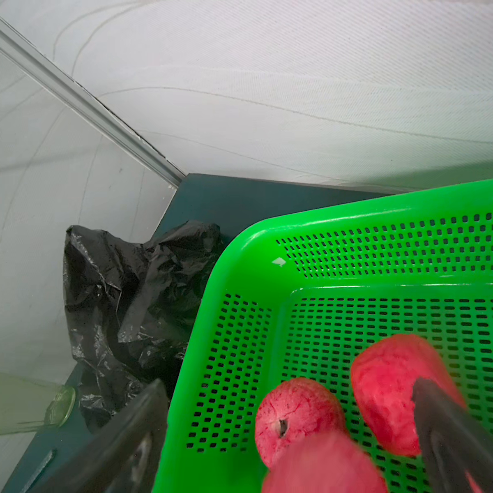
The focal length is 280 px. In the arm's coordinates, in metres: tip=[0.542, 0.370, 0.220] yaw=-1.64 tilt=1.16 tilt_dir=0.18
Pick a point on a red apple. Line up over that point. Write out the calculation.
Red apple: pixel (298, 411)
Going straight down, the gripper lands at: (372, 432)
Error right in the image ≈ -0.050 m
Error up in the image ≈ 0.014 m
Image right, in the arm's axes = (cos(yaw), sin(yaw)) = (cos(-1.64), sin(-1.64)) = (-0.069, -0.998)
Image up, in the arm's axes = (-sin(yaw), cos(yaw)) = (0.998, -0.069)
Move = error right × image right + error up × image up = -0.050 × (-0.069, -0.998) + 0.014 × (0.998, -0.069) = (0.017, 0.049) m
Target = tip + move = (0.542, 0.370) + (0.017, 0.049) = (0.559, 0.419) m
Distance to move = √(0.017² + 0.049²) = 0.052 m
Lined up before the move (within 0.02 m)? 0.052 ≥ 0.02, so no
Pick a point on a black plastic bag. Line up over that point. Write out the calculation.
Black plastic bag: pixel (134, 288)
Going straight down, the gripper lands at: (372, 432)
Error right in the image ≈ -0.206 m
Error up in the image ≈ 0.120 m
Image right, in the arm's axes = (cos(yaw), sin(yaw)) = (cos(-1.64), sin(-1.64)) = (-0.069, -0.998)
Image up, in the arm's axes = (-sin(yaw), cos(yaw)) = (0.998, -0.069)
Move = error right × image right + error up × image up = -0.206 × (-0.069, -0.998) + 0.120 × (0.998, -0.069) = (0.134, 0.197) m
Target = tip + move = (0.542, 0.370) + (0.134, 0.197) = (0.676, 0.567) m
Distance to move = √(0.134² + 0.197²) = 0.238 m
Lined up before the move (within 0.02 m)? 0.238 ≥ 0.02, so no
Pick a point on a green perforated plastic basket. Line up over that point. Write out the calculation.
Green perforated plastic basket: pixel (482, 266)
Going straight down, the gripper lands at: (372, 432)
Error right in the image ≈ 0.105 m
Error up in the image ≈ 0.109 m
Image right, in the arm's axes = (cos(yaw), sin(yaw)) = (cos(-1.64), sin(-1.64)) = (-0.069, -0.998)
Image up, in the arm's axes = (-sin(yaw), cos(yaw)) = (0.998, -0.069)
Move = error right × image right + error up × image up = 0.105 × (-0.069, -0.998) + 0.109 × (0.998, -0.069) = (0.102, -0.112) m
Target = tip + move = (0.542, 0.370) + (0.102, -0.112) = (0.644, 0.258) m
Distance to move = √(0.102² + (-0.112)²) = 0.151 m
Lined up before the move (within 0.02 m)? 0.151 ≥ 0.02, so no
